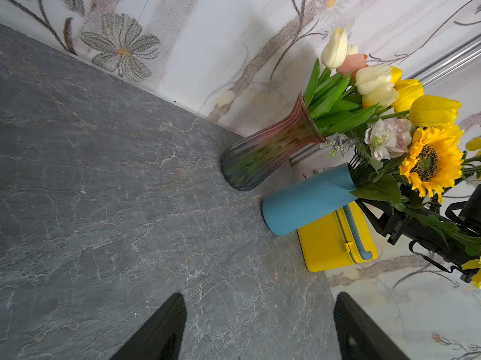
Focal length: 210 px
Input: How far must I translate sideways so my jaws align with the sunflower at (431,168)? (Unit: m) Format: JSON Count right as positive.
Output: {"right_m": 0.226}
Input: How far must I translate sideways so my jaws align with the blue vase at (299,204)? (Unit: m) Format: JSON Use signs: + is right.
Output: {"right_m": 0.090}
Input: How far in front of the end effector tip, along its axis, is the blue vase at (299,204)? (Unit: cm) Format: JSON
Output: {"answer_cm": 31.7}
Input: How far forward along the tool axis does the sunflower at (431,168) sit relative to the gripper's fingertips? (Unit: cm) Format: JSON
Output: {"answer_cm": 19.1}
